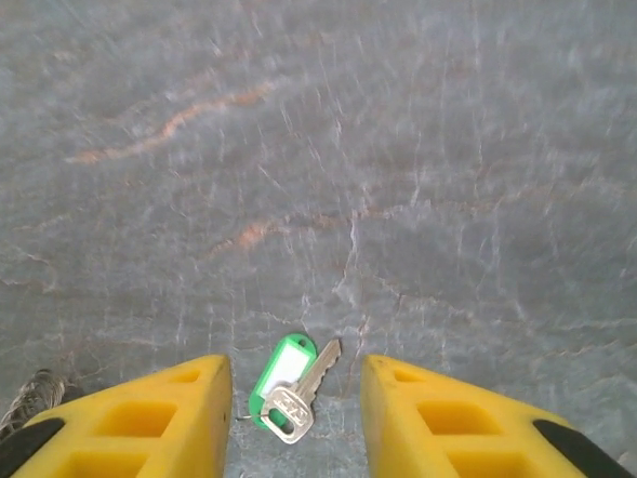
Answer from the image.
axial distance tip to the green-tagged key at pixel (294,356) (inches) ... 3.7
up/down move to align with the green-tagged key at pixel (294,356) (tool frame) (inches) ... 3.4 down
